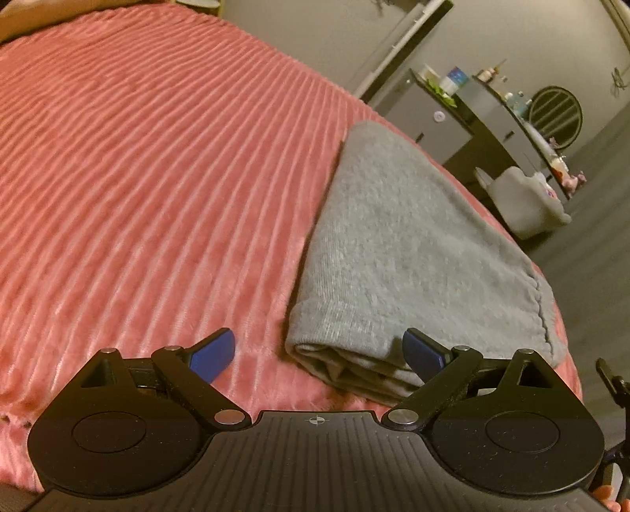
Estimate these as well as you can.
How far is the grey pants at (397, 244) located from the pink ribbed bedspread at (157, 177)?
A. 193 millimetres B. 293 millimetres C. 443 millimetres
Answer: A
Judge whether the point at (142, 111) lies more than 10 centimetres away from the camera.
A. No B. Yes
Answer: B
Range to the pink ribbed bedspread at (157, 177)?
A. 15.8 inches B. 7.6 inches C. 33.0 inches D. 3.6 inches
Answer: B
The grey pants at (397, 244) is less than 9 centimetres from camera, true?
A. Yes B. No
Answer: B
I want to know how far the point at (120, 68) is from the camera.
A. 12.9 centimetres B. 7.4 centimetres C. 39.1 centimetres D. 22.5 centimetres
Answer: D
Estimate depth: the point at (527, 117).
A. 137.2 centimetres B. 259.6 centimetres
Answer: A
